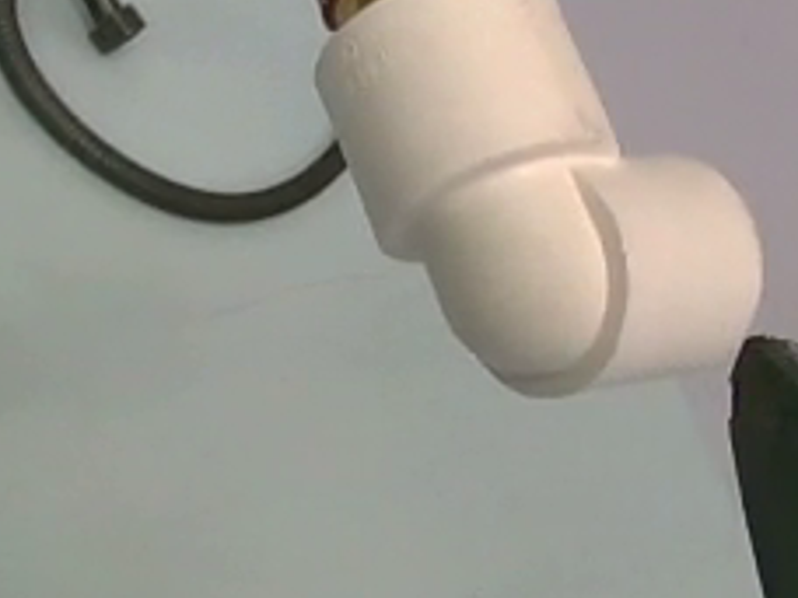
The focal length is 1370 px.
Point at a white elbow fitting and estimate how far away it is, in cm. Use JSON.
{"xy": [589, 267], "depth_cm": 17.8}
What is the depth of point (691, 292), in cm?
18.1
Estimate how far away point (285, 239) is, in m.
0.632
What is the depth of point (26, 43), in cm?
58.6
